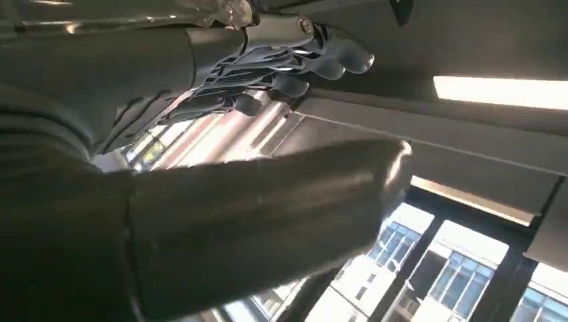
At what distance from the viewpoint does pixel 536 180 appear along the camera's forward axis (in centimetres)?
184.4
